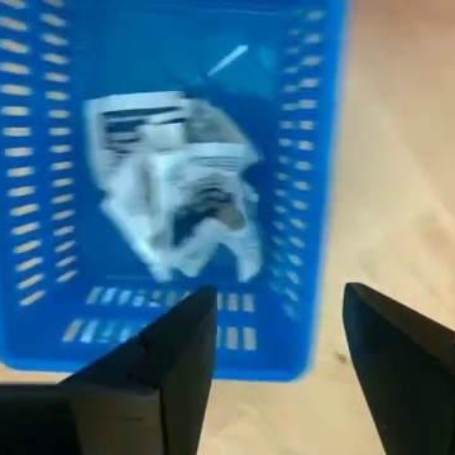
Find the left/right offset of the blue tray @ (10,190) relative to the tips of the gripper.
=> About 3.5 in to the left, I think.
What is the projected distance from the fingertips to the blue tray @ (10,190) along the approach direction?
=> 1.6 in along the approach axis.
